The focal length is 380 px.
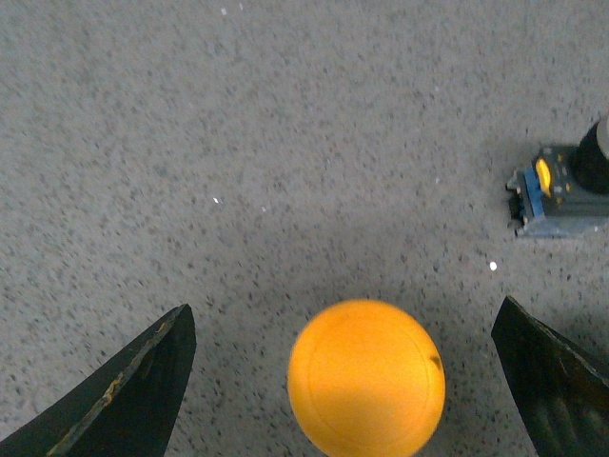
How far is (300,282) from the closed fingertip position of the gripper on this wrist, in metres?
0.076

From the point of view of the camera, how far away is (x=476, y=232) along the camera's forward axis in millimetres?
186

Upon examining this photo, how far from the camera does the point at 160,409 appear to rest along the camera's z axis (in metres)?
0.082

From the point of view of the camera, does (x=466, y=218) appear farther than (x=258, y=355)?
Yes

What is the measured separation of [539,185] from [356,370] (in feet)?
0.426

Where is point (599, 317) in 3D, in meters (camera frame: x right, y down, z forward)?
(0.134, 0.038, 0.170)

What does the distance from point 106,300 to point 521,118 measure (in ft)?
0.775

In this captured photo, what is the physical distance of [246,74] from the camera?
0.223 m

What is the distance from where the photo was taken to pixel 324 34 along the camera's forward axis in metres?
0.235

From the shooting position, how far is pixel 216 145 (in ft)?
0.671

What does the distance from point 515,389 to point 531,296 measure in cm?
9.9

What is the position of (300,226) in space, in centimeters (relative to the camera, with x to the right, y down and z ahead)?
(-0.2, -0.4, 18.7)

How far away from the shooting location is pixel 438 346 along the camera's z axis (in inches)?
6.54

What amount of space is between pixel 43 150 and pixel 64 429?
192 millimetres

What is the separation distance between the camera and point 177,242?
18.4 centimetres

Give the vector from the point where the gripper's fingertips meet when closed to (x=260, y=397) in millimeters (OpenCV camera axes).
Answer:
(-27, 47, 56)

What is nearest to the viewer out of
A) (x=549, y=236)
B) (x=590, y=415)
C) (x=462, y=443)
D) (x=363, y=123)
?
(x=590, y=415)

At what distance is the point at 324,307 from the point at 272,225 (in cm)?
4.8

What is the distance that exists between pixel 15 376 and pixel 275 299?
11.6cm

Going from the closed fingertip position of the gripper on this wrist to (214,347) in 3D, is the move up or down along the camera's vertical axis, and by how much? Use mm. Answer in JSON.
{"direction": "down", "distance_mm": 28}

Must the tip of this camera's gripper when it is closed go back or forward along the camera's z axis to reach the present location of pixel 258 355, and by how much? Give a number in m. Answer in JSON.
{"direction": "forward", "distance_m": 0.063}

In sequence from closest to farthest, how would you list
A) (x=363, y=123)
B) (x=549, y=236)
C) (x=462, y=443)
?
(x=462, y=443) < (x=549, y=236) < (x=363, y=123)

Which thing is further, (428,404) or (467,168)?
(467,168)

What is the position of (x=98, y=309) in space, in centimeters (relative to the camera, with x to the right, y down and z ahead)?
(-9.4, 3.4, 17.2)

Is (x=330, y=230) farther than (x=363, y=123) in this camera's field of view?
No

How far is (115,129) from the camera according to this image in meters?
0.208

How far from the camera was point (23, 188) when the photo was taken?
0.639 feet
